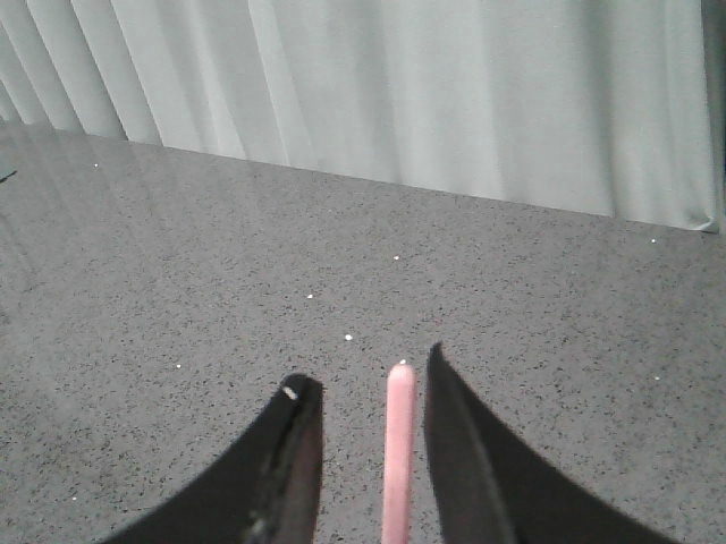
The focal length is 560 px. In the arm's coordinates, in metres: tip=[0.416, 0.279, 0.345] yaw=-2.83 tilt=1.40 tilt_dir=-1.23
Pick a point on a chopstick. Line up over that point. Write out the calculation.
Chopstick: at (399, 443)
Spot straight below the gripper: (403, 533)
Gap right in the picture ≈ 0.003 m
Gap up in the picture ≈ 0.012 m
Picture right, in the arm's axes = (cos(yaw), sin(yaw)) = (cos(-2.83), sin(-2.83)) = (-0.952, -0.307)
Picture up, in the arm's axes = (-sin(yaw), cos(yaw)) = (0.307, -0.952)
Move = gap right * picture right + gap up * picture up = 0.003 * (-0.952, -0.307) + 0.012 * (0.307, -0.952) = (0.001, -0.012) m
Target = tip + move = (0.416, 0.279) + (0.001, -0.012) = (0.417, 0.267) m
Distance to move = sqrt(0.001^2 + (-0.012)^2) = 0.012 m
Lined up before moving (within 0.02 m)? 0.012 < 0.02, so yes
